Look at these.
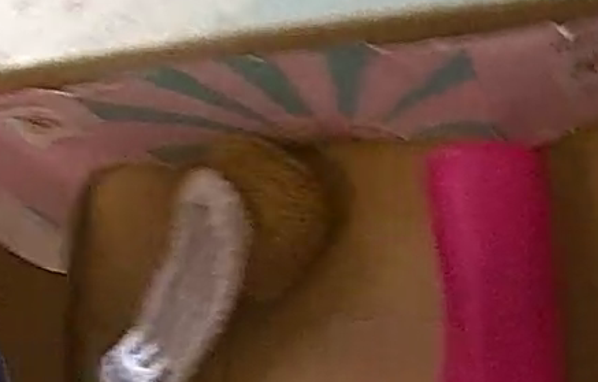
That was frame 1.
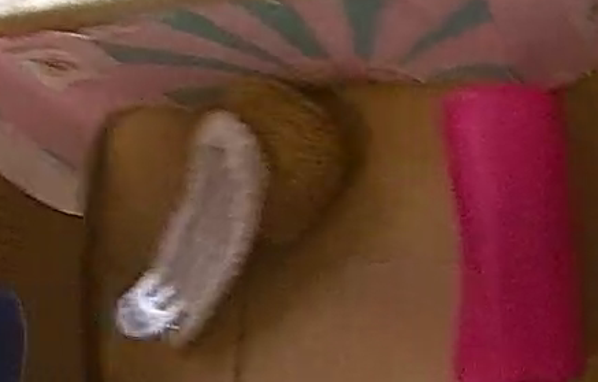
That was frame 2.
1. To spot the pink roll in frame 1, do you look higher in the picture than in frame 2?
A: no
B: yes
A
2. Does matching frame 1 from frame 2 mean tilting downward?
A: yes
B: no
B
